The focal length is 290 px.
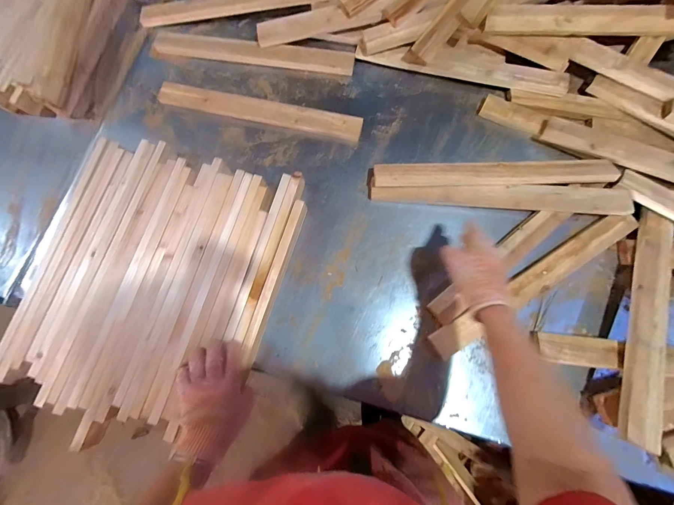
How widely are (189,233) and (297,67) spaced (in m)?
0.478

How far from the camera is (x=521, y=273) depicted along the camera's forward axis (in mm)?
600

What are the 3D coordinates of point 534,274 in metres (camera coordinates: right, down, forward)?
(0.396, 0.045, 0.582)

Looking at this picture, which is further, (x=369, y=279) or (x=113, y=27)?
(x=113, y=27)

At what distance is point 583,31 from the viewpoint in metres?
0.655

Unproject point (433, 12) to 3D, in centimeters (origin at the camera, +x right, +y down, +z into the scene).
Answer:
(22.6, -56.2, 67.8)

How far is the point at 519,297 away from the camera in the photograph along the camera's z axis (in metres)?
0.574

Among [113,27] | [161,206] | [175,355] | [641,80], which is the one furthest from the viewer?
[113,27]

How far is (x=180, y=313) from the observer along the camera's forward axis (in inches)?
21.39

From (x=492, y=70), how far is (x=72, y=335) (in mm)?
1045

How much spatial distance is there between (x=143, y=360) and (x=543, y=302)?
2.555 ft

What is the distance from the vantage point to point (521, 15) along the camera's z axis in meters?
0.640

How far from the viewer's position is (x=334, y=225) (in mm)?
628

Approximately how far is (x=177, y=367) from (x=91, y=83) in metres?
0.749

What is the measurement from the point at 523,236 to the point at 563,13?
0.510m

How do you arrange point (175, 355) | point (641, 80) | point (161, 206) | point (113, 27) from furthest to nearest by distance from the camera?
point (113, 27)
point (641, 80)
point (161, 206)
point (175, 355)

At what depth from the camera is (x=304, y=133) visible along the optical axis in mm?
669

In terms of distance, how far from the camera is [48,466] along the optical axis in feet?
4.609

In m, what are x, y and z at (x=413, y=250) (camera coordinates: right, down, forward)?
(0.160, -0.004, 0.606)

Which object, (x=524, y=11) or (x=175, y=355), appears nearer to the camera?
(x=175, y=355)

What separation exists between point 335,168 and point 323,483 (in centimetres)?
57.0

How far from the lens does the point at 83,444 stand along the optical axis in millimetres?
503
